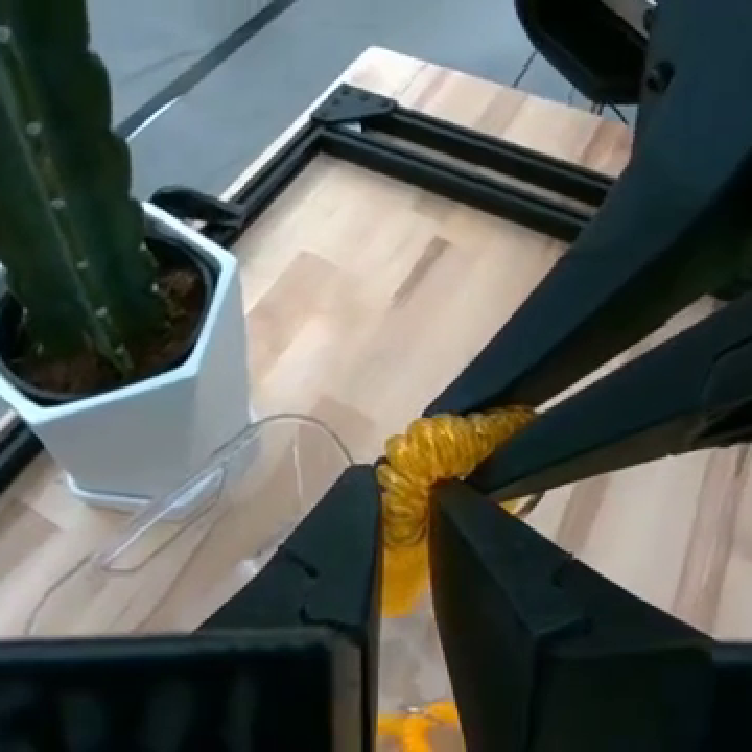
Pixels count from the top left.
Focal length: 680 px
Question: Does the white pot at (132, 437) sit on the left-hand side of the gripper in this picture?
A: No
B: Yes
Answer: B: Yes

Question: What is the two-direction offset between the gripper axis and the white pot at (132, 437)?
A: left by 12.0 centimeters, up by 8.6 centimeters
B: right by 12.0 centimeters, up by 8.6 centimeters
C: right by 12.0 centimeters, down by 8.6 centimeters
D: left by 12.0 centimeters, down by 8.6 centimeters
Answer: D: left by 12.0 centimeters, down by 8.6 centimeters

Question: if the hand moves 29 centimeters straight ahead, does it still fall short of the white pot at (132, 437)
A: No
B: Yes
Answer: A: No

